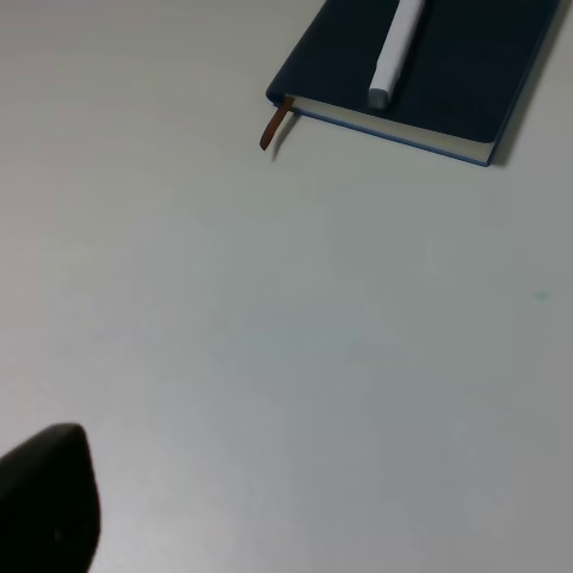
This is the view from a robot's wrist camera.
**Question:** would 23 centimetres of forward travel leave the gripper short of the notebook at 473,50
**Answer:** yes

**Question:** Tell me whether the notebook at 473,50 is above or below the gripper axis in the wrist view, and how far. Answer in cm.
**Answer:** 3.3 centimetres up

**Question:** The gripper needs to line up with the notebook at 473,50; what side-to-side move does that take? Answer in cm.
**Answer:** 6.9 centimetres to the right

